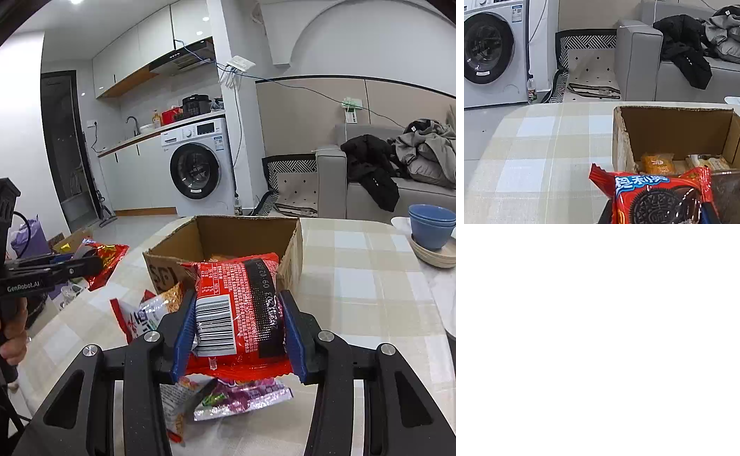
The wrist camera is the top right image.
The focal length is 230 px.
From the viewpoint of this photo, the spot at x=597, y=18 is 210.2 cm away.
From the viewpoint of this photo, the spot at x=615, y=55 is 205.9 cm away.
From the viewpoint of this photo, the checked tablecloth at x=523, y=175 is 39.3 cm away.
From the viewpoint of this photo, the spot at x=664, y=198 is 10.4 cm away.
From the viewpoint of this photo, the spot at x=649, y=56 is 141.2 cm away.
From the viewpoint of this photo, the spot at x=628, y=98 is 155.3 cm away.
